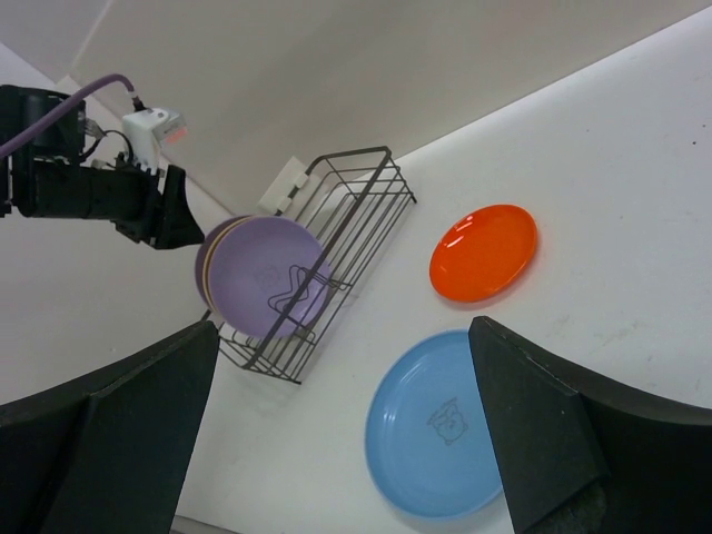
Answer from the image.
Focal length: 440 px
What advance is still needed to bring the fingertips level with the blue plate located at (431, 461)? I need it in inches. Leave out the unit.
2.2
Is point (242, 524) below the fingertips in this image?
yes
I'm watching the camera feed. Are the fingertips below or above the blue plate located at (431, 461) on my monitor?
above
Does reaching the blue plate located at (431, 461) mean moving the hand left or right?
right
